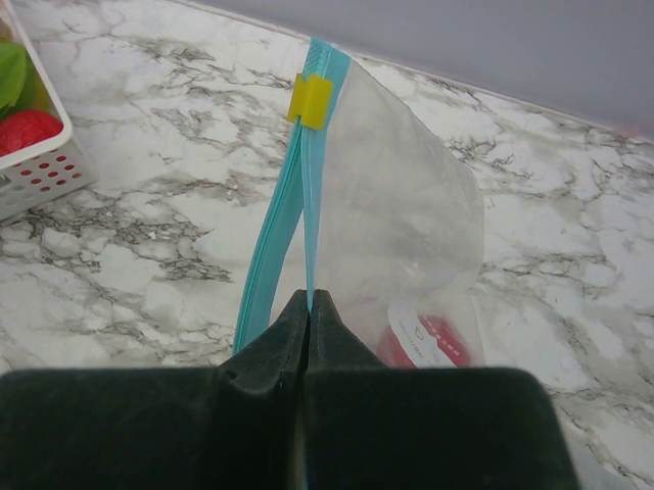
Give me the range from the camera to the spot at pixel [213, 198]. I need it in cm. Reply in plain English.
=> Measured from the camera, the spot at pixel [213, 198] is 41.1 centimeters away.
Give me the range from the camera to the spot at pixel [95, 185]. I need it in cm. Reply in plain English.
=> Measured from the camera, the spot at pixel [95, 185] is 40.1 centimeters away.
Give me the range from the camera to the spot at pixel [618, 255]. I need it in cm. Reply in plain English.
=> Measured from the camera, the spot at pixel [618, 255] is 44.7 centimeters away.
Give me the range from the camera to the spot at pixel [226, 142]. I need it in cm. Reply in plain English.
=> Measured from the camera, the spot at pixel [226, 142] is 43.8 centimeters away.
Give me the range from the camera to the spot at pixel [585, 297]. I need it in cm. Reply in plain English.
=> Measured from the camera, the spot at pixel [585, 297] is 42.3 centimeters away.
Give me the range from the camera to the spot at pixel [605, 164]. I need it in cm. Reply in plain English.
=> Measured from the camera, the spot at pixel [605, 164] is 49.3 centimeters away.
